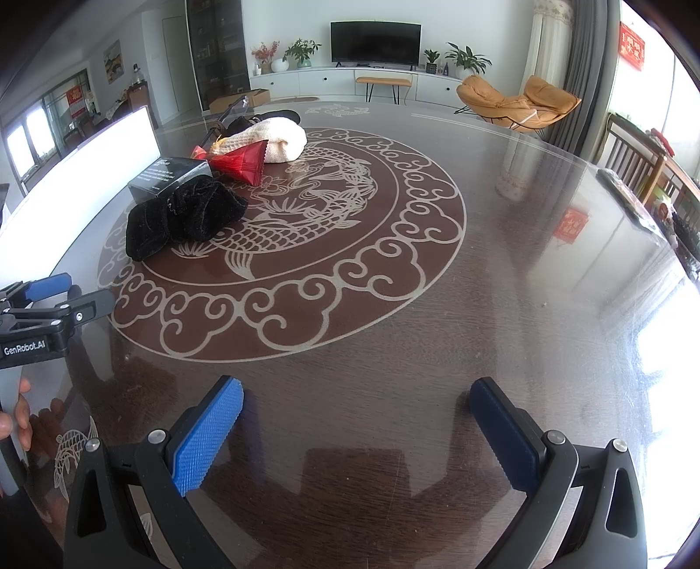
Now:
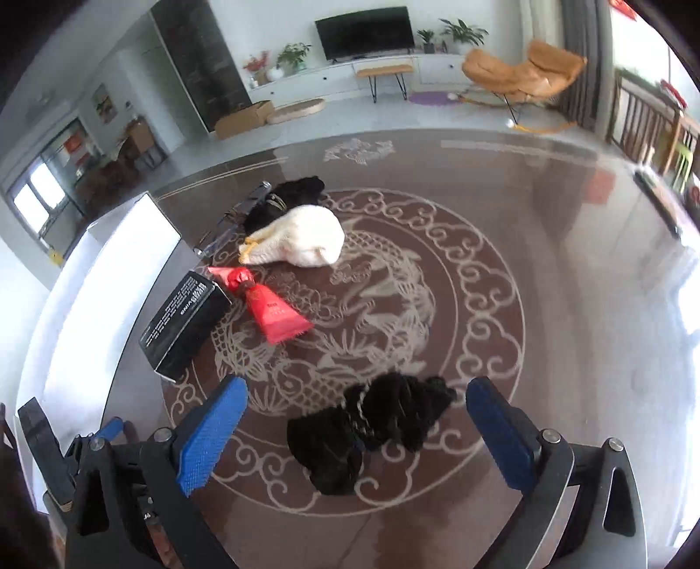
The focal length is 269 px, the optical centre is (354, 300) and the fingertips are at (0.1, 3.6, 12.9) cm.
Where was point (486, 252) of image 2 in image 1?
[433, 168]
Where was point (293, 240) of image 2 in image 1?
[262, 131]
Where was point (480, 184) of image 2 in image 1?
[437, 138]
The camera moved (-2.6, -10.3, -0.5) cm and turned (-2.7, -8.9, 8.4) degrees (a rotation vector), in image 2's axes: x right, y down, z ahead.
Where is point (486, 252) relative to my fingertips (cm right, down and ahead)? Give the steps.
In image 1: (433, 168)
Lens distortion: too large to triangulate
Depth ≈ 20.9 cm
Right of the camera ≈ 11.3 cm
Down from the camera ≈ -4.1 cm
From the fingertips = (right, down, depth) − fingertips = (11.3, -4.1, 20.9) − (0.1, 3.6, 12.9) = (11.2, -7.7, 8.0) cm
Between the fingers? no
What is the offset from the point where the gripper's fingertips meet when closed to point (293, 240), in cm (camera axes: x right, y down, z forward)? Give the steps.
In image 1: (262, 131)
Lens distortion: too large to triangulate
Depth ≈ 20.8 cm
Right of the camera ≈ -4.9 cm
Down from the camera ≈ -4.8 cm
From the fingertips = (right, down, depth) − fingertips = (-4.9, -4.8, 20.8) − (0.1, 3.6, 12.9) = (-5.0, -8.4, 7.9) cm
Between the fingers? no
